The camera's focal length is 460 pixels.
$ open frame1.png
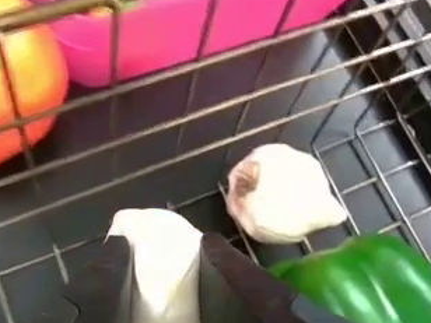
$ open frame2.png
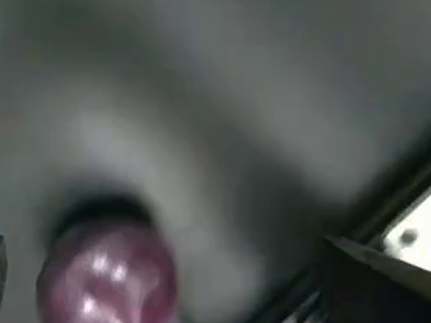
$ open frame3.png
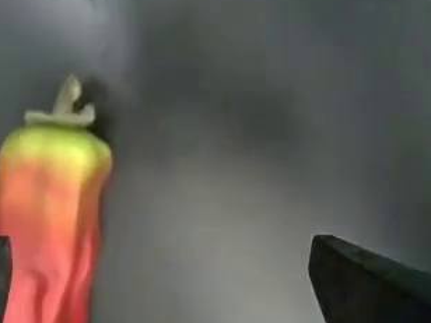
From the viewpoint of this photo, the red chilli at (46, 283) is 0.151 m away.
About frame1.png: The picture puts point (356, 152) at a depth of 0.263 m.
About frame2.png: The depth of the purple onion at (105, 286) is 0.189 m.
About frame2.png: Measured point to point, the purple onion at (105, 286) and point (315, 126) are 0.129 m apart.
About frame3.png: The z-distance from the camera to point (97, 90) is 0.171 m.
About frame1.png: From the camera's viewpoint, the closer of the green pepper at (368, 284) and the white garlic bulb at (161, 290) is the white garlic bulb.
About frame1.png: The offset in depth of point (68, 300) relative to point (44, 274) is -0.121 m.
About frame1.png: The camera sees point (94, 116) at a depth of 0.224 m.
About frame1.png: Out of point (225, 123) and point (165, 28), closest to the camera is point (165, 28).
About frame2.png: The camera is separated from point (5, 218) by 0.211 m.
